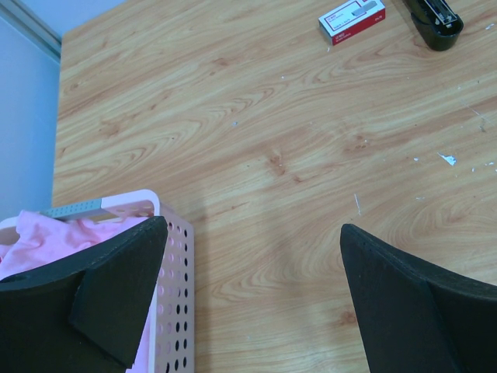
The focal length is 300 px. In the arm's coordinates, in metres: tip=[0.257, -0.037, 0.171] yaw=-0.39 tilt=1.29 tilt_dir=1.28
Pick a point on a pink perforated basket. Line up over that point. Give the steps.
Pink perforated basket: pixel (172, 347)
Spot straight below the gripper: (307, 271)
Offset right in the picture ~ -0.107 m
Offset up in the picture ~ -0.068 m
Picture right, in the arm's axes = (cos(yaw), sin(yaw)) = (cos(-0.39), sin(-0.39)) = (0.925, -0.380)
Picture up, in the arm's axes = (-sin(yaw), cos(yaw)) = (0.380, 0.925)
Move = offset right * picture right + offset up * picture up = -0.107 * (0.925, -0.380) + (-0.068) * (0.380, 0.925) = (-0.125, -0.022) m
New position = tip + move = (0.257, -0.037) + (-0.125, -0.022) = (0.132, -0.059) m
Length of the move = sqrt((-0.125)**2 + (-0.022)**2) = 0.127 m
Lined up before the move (within 0.02 m)? 0.127 >= 0.02, so no
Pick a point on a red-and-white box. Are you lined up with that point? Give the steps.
Red-and-white box: pixel (354, 15)
Spot straight below the gripper: (307, 271)
Offset right in the picture ~ 0.074 m
Offset up in the picture ~ 0.289 m
Picture right, in the arm's axes = (cos(yaw), sin(yaw)) = (cos(-0.39), sin(-0.39)) = (0.925, -0.380)
Picture up, in the arm's axes = (-sin(yaw), cos(yaw)) = (0.380, 0.925)
Move = offset right * picture right + offset up * picture up = 0.074 * (0.925, -0.380) + 0.289 * (0.380, 0.925) = (0.178, 0.239) m
New position = tip + move = (0.257, -0.037) + (0.178, 0.239) = (0.435, 0.202) m
Length of the move = sqrt(0.178**2 + 0.239**2) = 0.298 m
Lined up (within 0.02 m)? 0.298 >= 0.02, so no
